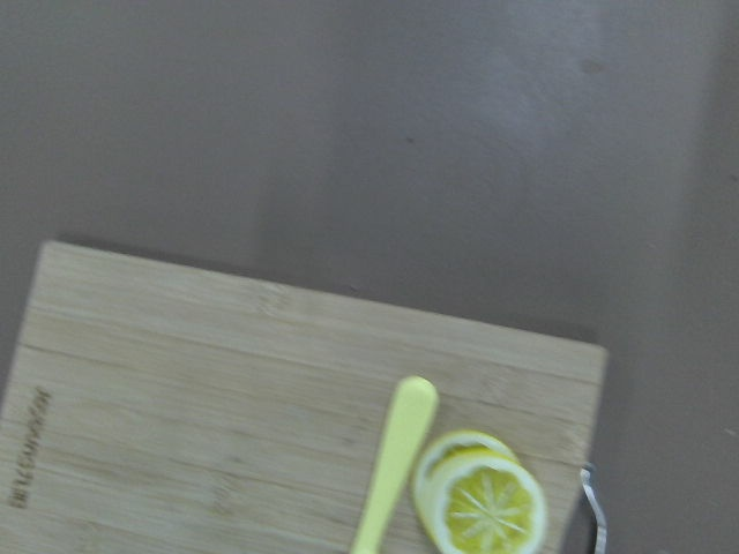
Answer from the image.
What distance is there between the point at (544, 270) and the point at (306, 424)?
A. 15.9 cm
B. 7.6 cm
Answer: A.
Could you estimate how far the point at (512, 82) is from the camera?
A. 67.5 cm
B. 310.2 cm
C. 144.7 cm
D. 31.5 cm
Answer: D.
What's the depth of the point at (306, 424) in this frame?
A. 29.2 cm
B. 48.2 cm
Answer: A.
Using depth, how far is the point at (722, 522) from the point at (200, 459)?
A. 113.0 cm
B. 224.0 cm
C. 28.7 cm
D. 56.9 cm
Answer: C.
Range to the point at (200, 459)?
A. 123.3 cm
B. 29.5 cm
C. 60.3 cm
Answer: B.
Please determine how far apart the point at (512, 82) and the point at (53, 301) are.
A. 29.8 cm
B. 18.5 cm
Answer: A.
